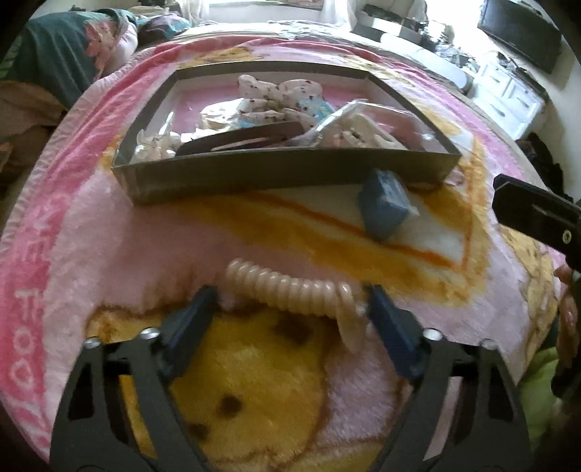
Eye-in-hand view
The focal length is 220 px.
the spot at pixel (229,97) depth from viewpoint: 24.2 centimetres
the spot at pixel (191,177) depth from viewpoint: 13.3 centimetres
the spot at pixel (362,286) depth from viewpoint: 12.1 centimetres
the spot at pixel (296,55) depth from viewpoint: 41.6 centimetres
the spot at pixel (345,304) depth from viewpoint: 9.2 centimetres
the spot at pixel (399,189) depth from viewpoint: 13.6 centimetres
